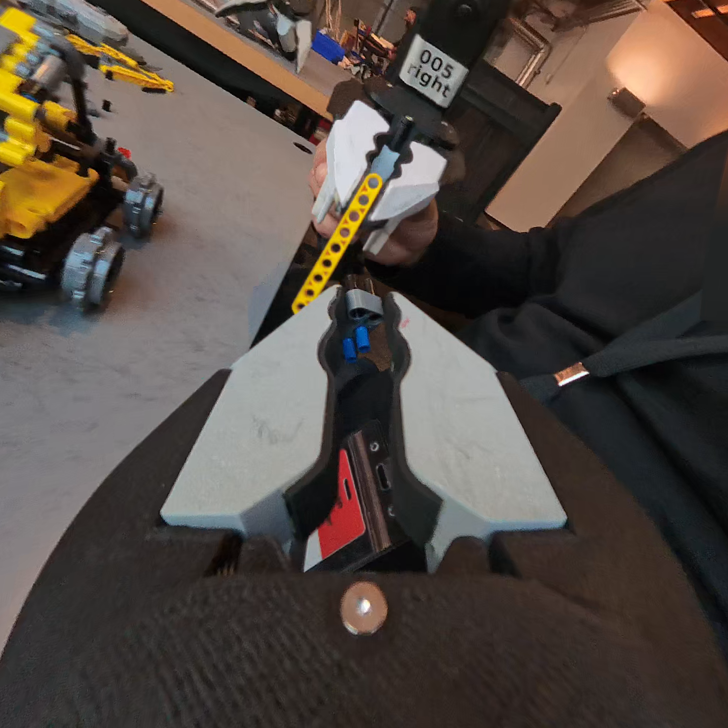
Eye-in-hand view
Is the small grey connector near (364, 309) further away from the camera than the beam near (334, 248)? Answer yes or no.
=> no
From the camera, how far is the grey table near (151, 396)? Use m. Round it. Number only.
=> 0.18
Which of the spot at pixel (2, 624) and the spot at pixel (520, 402) is at the front, depth-wise?
=> spot at pixel (520, 402)
Give me the range from the camera to the spot at pixel (369, 354). Use m. Round it. Number only.
=> 0.29
For this image, determine the depth of the spot at pixel (3, 551). Use m. Round it. Number only.
=> 0.12
